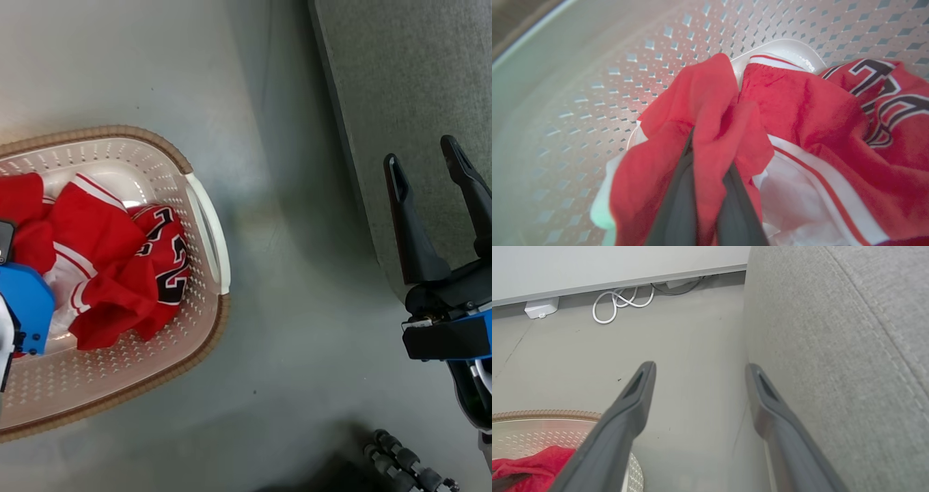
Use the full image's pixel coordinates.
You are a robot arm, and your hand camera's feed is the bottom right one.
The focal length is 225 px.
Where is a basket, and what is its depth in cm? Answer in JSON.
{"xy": [538, 414], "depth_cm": 30.5}
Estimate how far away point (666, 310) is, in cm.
66.2
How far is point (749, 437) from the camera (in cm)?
41.1
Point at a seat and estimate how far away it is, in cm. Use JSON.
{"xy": [869, 309], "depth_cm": 12.3}
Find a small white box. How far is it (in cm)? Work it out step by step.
Pixel: (541, 308)
Endpoints: (525, 311), (557, 305)
Size in pixels = sqrt((557 - 525)**2 + (311 - 305)**2) = 33 px
True size ~ 9.9 cm
Distance from the camera = focal length * true size / size in pixels = 225 * 9.9 / 33 = 67.5 cm
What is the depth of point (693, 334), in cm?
58.8
